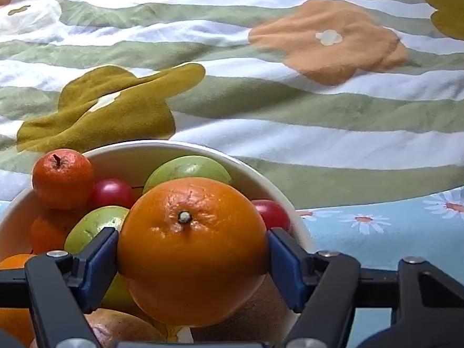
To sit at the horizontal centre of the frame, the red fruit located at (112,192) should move right.
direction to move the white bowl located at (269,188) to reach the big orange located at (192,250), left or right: left
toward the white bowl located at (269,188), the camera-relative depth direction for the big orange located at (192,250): farther
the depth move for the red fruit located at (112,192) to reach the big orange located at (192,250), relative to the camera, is closer
